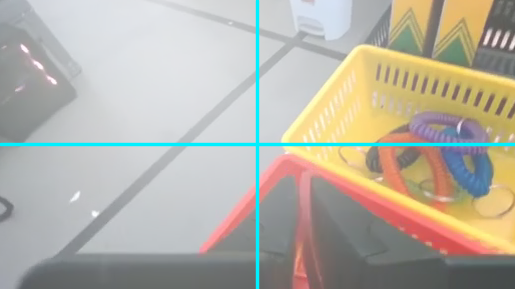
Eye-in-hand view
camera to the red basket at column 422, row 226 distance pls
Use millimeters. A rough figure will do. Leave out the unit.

153

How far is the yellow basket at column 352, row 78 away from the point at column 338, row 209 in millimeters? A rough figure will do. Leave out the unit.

184

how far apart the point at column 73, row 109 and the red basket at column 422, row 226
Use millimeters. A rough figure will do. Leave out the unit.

2271

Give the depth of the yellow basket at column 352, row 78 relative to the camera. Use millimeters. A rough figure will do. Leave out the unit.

242

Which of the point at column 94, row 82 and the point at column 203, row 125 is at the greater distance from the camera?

point at column 94, row 82

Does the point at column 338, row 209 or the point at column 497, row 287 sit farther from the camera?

point at column 338, row 209

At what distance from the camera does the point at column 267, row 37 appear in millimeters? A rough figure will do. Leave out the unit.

2106

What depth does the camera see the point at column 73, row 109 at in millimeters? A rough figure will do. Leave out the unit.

2054

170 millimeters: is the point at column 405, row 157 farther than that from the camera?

Yes.

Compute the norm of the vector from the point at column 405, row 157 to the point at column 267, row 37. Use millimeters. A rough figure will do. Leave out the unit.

2020

